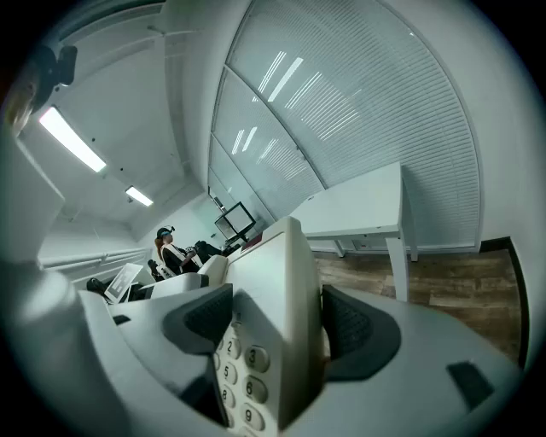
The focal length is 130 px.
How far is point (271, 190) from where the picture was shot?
1653mm

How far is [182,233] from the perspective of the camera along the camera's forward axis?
4052 mm

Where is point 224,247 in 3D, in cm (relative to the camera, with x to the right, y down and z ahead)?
(-113.9, 65.1, 280.2)

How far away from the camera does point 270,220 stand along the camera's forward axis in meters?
2.238

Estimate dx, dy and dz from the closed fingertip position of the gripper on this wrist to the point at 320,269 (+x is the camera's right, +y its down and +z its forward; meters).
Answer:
(0.536, 0.524, 1.288)

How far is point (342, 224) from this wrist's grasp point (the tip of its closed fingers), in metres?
0.431

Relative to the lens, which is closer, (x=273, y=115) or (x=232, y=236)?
(x=273, y=115)

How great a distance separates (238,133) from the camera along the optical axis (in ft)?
4.528

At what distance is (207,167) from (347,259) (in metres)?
3.283

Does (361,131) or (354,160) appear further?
(354,160)

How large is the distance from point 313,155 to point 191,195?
4.660 m

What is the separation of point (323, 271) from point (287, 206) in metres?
0.889

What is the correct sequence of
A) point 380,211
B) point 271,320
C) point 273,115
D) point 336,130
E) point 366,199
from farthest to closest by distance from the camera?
1. point 273,115
2. point 336,130
3. point 366,199
4. point 380,211
5. point 271,320

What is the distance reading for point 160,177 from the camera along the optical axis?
317.7 centimetres

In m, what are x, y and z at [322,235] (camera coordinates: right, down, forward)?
(0.195, 0.064, 0.510)

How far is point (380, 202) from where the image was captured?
1.285 feet

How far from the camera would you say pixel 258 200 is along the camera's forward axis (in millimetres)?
2060

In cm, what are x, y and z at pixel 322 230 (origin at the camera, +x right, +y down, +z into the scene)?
(19.6, 4.3, 51.3)

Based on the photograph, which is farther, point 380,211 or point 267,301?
point 380,211

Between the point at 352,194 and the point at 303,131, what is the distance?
2.132 ft

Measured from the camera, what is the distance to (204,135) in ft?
6.277

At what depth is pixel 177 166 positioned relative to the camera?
3.345 meters

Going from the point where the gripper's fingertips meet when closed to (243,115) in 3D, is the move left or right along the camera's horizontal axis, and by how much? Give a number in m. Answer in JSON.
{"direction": "left", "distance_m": 0.326}

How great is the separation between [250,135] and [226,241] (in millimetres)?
2135

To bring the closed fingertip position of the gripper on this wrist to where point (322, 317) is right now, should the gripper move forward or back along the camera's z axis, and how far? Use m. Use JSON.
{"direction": "back", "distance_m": 0.033}

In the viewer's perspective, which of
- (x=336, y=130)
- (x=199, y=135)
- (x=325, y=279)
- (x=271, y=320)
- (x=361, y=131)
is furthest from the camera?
(x=199, y=135)

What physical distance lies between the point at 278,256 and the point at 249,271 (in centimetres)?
3.3
